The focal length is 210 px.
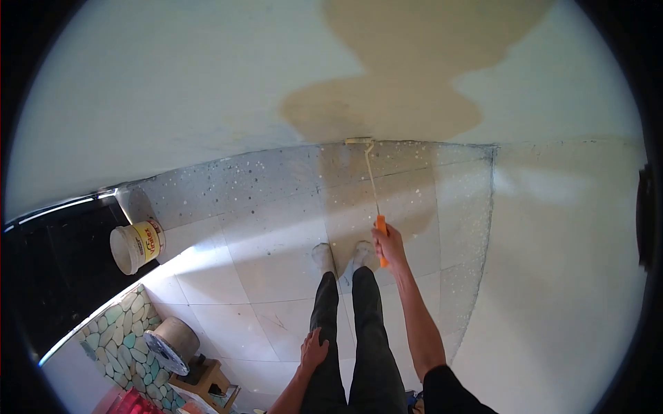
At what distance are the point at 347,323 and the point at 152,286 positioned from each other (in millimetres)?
1644

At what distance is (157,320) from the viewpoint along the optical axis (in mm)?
1277

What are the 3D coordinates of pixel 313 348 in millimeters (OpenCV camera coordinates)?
(-41, 386, 545)

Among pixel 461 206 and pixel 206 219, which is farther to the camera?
pixel 206 219

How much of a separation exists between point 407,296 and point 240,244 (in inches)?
38.52

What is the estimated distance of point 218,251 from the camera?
1.171m

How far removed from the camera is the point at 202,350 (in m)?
1.384

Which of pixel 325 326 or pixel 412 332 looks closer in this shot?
pixel 412 332

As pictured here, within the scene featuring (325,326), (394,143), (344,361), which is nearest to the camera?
(344,361)

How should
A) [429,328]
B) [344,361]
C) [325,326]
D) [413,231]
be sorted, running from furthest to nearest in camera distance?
[413,231] → [325,326] → [344,361] → [429,328]

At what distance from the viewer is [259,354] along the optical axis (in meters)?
1.318

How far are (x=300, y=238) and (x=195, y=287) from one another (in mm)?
896

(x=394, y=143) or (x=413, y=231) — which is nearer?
(x=394, y=143)

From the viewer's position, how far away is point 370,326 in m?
0.666

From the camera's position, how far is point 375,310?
735 mm

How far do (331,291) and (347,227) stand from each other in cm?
33.0

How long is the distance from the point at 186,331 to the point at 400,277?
170.6cm

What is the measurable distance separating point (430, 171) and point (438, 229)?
325 mm

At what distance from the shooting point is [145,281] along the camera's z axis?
4.228 ft

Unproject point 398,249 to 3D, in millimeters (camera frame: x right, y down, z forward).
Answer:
(179, 79, 507)

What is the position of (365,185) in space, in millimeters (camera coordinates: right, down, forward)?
(185, -161, 1016)

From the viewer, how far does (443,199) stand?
3.366 ft

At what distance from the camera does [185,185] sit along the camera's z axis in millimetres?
1114
